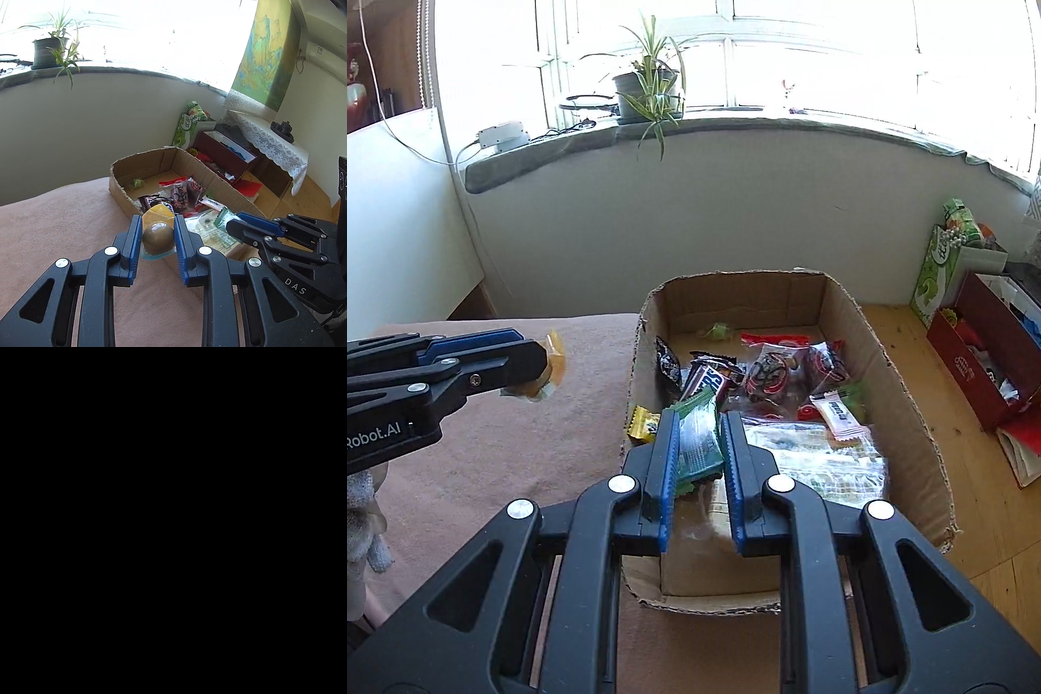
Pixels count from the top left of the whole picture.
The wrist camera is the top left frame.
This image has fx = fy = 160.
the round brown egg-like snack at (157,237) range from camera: 108mm
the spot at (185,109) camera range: 866mm
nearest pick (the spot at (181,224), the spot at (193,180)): the spot at (181,224)
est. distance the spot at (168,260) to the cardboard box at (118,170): 168mm
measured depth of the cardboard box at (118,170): 271mm
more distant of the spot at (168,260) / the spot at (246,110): the spot at (246,110)
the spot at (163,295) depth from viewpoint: 171mm
